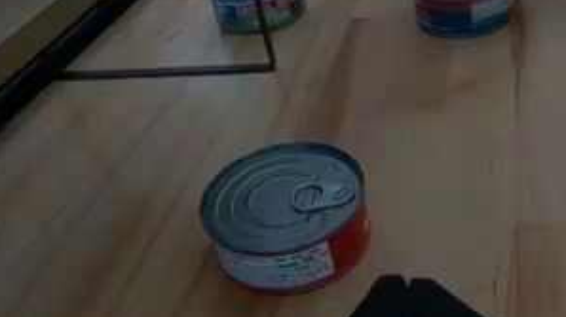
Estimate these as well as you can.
Operator: How far away does the red-sided tin near (289, 217) sit from the point where this was shot? Report lengths in centimetres.
Robot: I'd say 30.3 centimeters.
Operator: Before I do anything, I need to know how wide the red-sided tin near (289, 217) is. Report lengths in centimetres.
Robot: Looks like 7.8 centimeters.
